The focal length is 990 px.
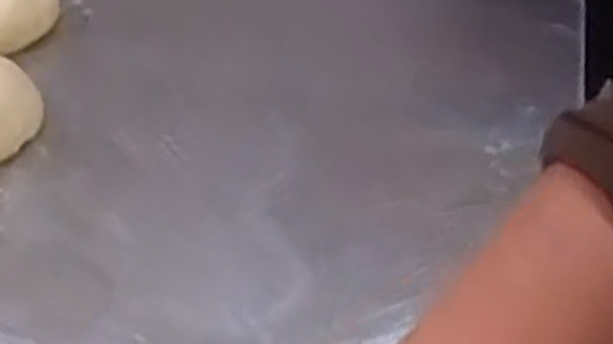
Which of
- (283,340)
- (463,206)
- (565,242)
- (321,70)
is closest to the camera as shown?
(565,242)

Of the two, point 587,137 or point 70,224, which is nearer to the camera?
point 587,137

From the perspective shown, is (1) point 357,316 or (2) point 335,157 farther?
(2) point 335,157

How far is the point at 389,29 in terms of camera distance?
26.05 inches

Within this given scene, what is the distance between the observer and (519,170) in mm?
520

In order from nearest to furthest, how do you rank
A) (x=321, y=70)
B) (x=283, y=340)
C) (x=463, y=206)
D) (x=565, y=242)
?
(x=565, y=242) → (x=283, y=340) → (x=463, y=206) → (x=321, y=70)

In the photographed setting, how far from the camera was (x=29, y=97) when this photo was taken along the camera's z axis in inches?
20.46

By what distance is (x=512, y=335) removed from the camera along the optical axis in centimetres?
33.9

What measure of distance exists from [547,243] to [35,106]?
0.973ft

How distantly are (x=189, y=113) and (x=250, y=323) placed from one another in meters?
0.14

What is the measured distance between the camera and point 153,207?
50.2 cm

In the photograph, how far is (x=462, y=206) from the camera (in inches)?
20.21

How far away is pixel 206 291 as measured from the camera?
18.44 inches

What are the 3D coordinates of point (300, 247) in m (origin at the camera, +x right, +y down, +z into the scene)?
(-0.003, 0.037, 0.492)

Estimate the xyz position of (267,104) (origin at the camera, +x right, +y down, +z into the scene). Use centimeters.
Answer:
(-2.2, -3.8, 55.5)

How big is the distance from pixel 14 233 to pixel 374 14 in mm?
289

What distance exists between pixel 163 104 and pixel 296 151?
0.266 ft

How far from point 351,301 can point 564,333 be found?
0.15 m

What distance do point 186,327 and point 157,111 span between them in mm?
139

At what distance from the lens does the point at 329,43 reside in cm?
65.3

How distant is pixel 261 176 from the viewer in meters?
0.51

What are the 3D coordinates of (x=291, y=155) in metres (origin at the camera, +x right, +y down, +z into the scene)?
(-0.008, -0.009, 0.532)
